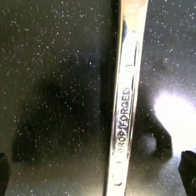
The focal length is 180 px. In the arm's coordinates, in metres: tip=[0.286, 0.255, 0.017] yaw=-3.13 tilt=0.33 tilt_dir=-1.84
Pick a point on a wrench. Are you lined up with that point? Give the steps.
Wrench: pixel (124, 109)
Where the gripper would land: (90, 156)
Gap right in the picture ≈ 0.017 m
Gap up in the picture ≈ 0.030 m
Picture right, in the arm's axes = (cos(yaw), sin(yaw)) = (cos(-3.13), sin(-3.13)) = (-1.000, -0.012)
Picture up, in the arm's axes = (-sin(yaw), cos(yaw)) = (0.012, -1.000)
Move = gap right × picture right + gap up × picture up = 0.017 × (-1.000, -0.012) + 0.030 × (0.012, -1.000) = (-0.017, -0.030) m
New position = tip + move = (0.286, 0.255) + (-0.017, -0.030) = (0.269, 0.225) m
Length of the move = √((-0.017)² + (-0.030)²) = 0.034 m
Lined up (within 0.02 m)? 0.034 ≥ 0.02, so no
